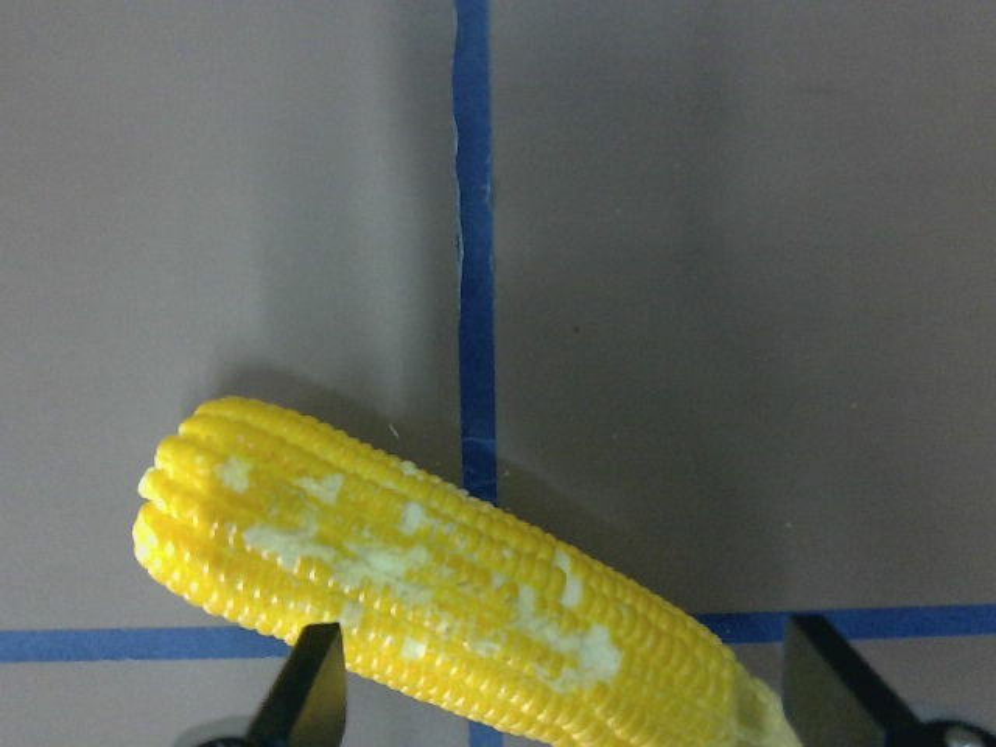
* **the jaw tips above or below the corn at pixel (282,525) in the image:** below
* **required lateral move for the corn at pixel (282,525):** left
